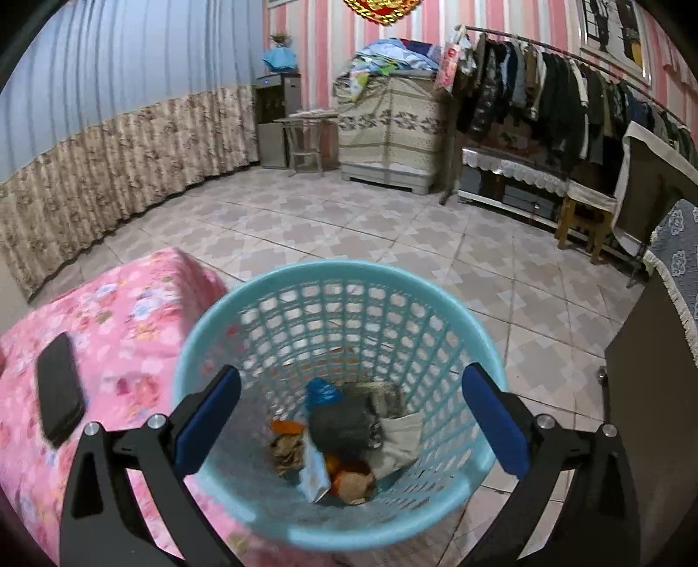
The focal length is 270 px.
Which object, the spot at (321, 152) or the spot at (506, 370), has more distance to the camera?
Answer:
the spot at (321, 152)
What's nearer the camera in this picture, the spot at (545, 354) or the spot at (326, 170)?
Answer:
the spot at (545, 354)
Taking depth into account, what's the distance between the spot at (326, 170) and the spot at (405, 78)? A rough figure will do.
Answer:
roughly 1.2 m
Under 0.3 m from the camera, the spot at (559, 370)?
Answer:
no
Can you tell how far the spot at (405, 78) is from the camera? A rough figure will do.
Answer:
roughly 1.4 m
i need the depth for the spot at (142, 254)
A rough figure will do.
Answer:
roughly 1.3 m
